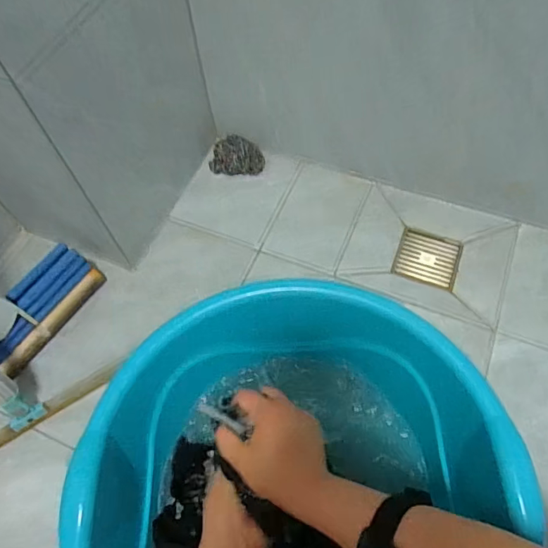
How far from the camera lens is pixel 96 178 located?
0.640 metres

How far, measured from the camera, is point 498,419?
0.469 meters

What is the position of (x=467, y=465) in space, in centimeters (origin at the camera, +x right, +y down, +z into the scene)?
(21.8, 21.5, 51.8)

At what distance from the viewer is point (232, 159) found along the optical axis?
880 mm

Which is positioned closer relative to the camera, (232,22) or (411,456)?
(411,456)

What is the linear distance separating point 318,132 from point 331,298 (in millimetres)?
401

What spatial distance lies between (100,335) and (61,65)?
0.421 meters

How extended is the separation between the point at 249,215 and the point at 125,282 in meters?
0.249

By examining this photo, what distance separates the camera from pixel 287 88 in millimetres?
785

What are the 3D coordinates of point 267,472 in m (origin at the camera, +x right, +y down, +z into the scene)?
(-0.006, 0.178, 0.414)

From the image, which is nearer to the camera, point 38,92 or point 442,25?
point 38,92

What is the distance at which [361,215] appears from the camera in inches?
32.65

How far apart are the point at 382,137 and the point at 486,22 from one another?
250 millimetres

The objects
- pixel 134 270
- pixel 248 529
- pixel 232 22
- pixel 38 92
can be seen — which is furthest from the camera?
pixel 134 270

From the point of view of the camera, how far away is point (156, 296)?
2.591ft

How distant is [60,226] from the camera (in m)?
0.768

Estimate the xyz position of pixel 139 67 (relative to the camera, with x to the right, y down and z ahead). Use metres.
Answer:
(-0.189, -0.291, 0.649)

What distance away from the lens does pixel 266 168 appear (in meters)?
0.904

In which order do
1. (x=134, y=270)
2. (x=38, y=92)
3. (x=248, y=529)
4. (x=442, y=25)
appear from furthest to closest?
(x=134, y=270)
(x=442, y=25)
(x=38, y=92)
(x=248, y=529)

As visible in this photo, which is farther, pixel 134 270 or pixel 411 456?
pixel 134 270

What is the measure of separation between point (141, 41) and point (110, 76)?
0.265 feet

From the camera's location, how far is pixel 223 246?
0.817m

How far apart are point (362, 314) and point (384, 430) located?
7.20 inches
